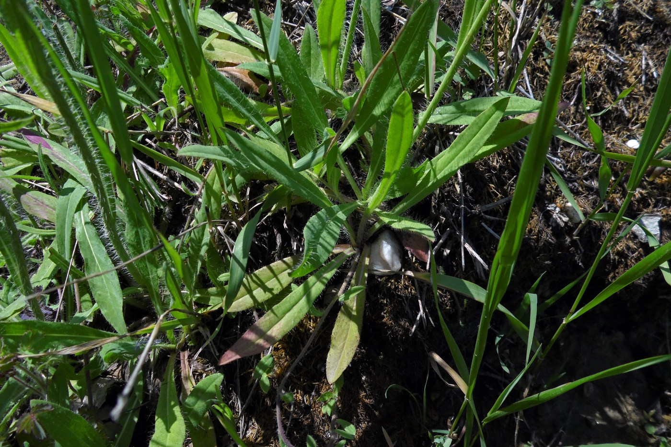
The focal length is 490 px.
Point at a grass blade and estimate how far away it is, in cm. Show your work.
Position in the image: (241, 259)
Edge pixels: (225, 310), (262, 208)
Size in the image = sqrt((262 - 225)**2 + (310 - 208)**2) = 109 px
Real size ~ 4.6 cm
Depth = focal length * real size / size in the image = 490 * 4.6 / 109 = 20.7 cm
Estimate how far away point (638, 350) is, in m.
0.319
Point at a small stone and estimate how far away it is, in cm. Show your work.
Position in the image: (385, 254)
Edge pixels: (382, 274), (388, 230)
Size in the image = sqrt((388 - 382)**2 + (274 - 230)**2) = 44 px
Real size ~ 2.3 cm
Depth = focal length * real size / size in the image = 490 * 2.3 / 44 = 25.6 cm
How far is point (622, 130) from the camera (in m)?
0.287
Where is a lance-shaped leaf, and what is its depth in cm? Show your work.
Position in the image: (347, 324)
Edge pixels: (333, 382), (369, 246)
Size in the image = sqrt((369 - 333)**2 + (382 - 246)**2) = 141 px
Real size ~ 6.8 cm
Depth = focal length * real size / size in the image = 490 * 6.8 / 141 = 23.6 cm
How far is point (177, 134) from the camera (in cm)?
27.6
